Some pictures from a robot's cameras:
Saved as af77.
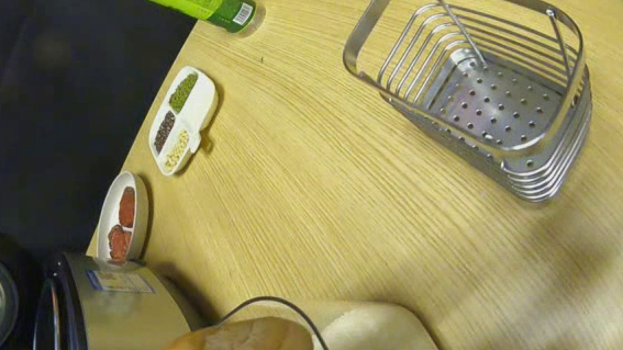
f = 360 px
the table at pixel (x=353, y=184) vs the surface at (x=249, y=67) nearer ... the table at pixel (x=353, y=184)
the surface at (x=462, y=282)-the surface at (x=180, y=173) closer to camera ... the surface at (x=462, y=282)
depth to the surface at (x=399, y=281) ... 22 cm
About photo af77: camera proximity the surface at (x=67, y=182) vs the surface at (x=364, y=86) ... the surface at (x=364, y=86)
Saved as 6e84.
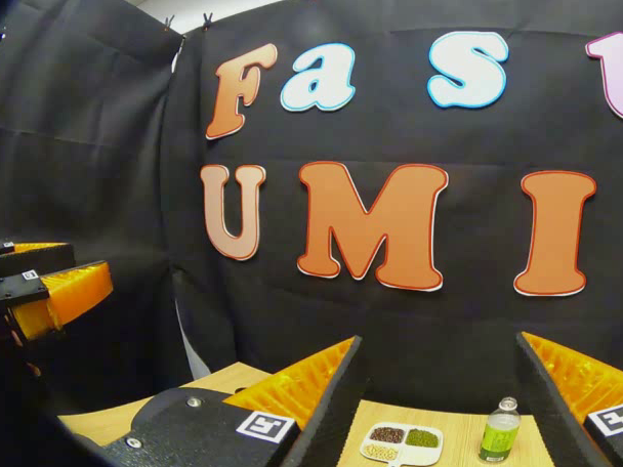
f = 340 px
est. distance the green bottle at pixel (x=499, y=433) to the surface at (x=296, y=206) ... 71 cm
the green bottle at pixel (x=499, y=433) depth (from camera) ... 38 cm
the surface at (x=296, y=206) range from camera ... 83 cm
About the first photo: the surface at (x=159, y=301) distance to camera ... 26 cm
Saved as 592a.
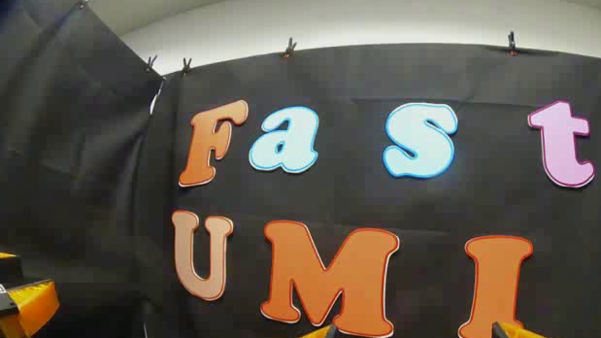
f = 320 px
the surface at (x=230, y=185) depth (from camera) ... 93 cm
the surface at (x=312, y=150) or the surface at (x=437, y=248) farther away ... the surface at (x=312, y=150)
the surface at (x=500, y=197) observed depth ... 61 cm
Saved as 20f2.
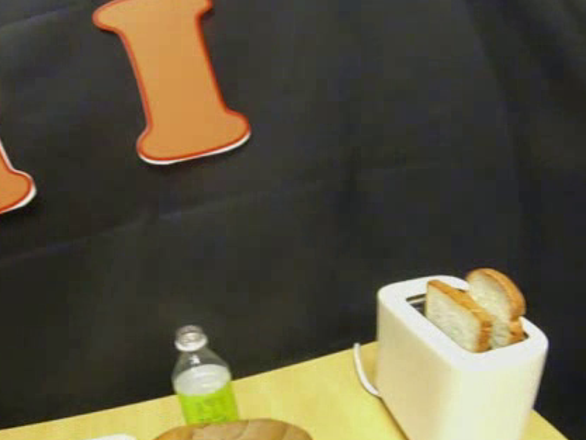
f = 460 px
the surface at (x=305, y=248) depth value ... 68 cm
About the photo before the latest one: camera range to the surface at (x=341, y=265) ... 71 cm
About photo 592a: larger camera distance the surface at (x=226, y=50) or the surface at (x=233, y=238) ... the surface at (x=226, y=50)
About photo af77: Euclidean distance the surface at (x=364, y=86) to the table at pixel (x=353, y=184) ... 9 cm
